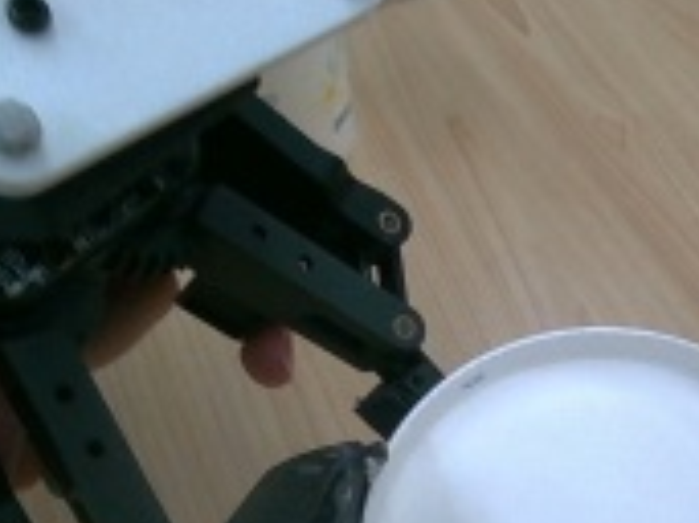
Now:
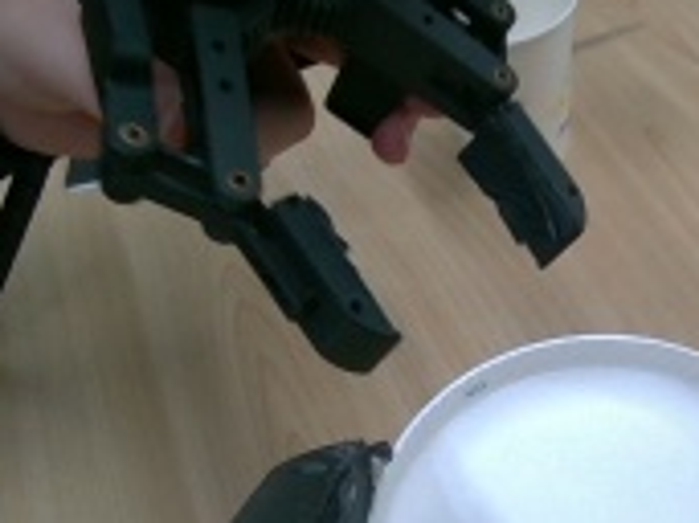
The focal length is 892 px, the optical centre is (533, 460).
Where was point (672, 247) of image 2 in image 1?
[460, 284]
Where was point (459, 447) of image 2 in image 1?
moved
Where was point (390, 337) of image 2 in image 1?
moved
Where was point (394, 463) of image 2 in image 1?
moved
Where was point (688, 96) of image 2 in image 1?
[508, 78]
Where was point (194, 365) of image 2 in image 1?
out of view
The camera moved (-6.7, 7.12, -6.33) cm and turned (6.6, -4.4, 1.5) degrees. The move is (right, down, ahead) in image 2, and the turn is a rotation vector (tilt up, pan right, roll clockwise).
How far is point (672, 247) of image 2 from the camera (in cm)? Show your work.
Match in image 1: (460, 284)
Lens distortion: small
Corrected for the turn = (460, 284) rotated by (-6.6, 4.4, -1.5) degrees = (526, 390)
Parallax in x = 526 - 672 = -146 px
Pixels from centre = 526 - 533 = -7 px
Depth = (focal length × move right - pixels from centre × move ahead) / parallax = (892 × (-6.7) - (-7) × (-6.33)) / (-146) = (-5976.4 - 44.31) / (-146) = -6020.71 / (-146) = 41.2 cm
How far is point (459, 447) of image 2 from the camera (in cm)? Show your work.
Match in image 1: it moved, so can't triangulate
Depth ≈ 9.9 cm
